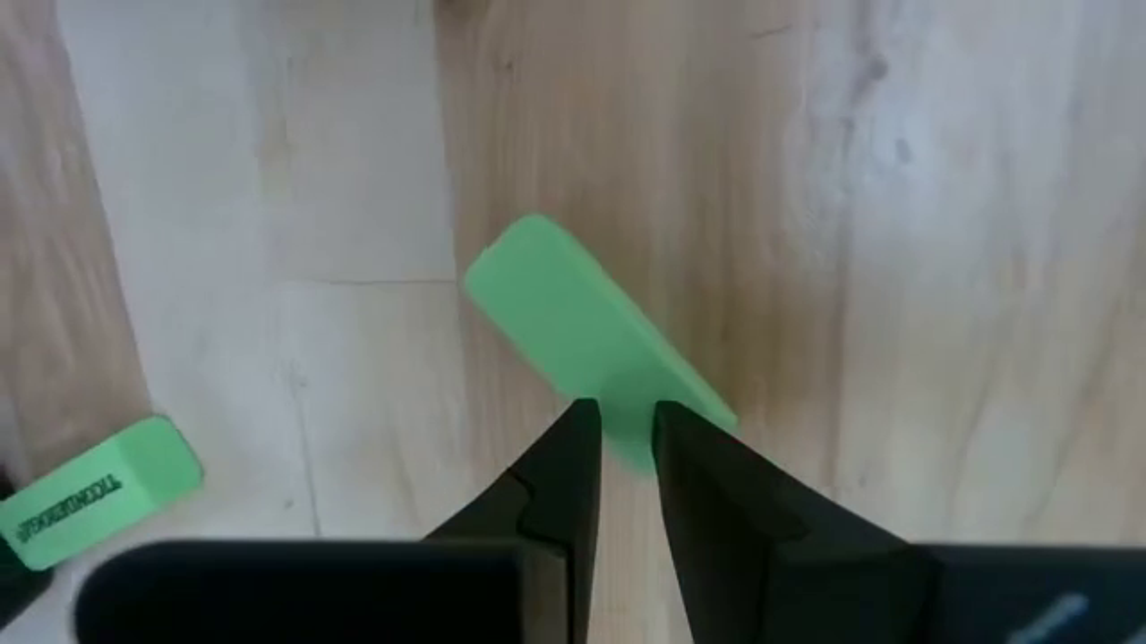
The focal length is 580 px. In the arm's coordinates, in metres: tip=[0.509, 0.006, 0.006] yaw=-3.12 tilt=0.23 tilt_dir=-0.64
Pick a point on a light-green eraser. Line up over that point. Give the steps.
Light-green eraser: pixel (582, 333)
Spot straight below the gripper: (630, 417)
Offset right in the image ≈ -0.010 m
Offset up in the image ≈ 0.016 m
Image right, in the arm's axes = (cos(yaw), sin(yaw)) = (cos(-3.12), sin(-3.12)) = (-1.000, -0.022)
Image up, in the arm's axes = (-sin(yaw), cos(yaw)) = (0.022, -1.000)
Move = offset right × image right + offset up × image up = -0.010 × (-1.000, -0.022) + 0.016 × (0.022, -1.000) = (0.010, -0.016) m
Target = tip + move = (0.509, 0.006) + (0.010, -0.016) = (0.519, -0.010) m
Length of the move = √(0.010² + (-0.016)²) = 0.019 m
Already lined up (within 0.02 m)? 0.019 < 0.02, so yes
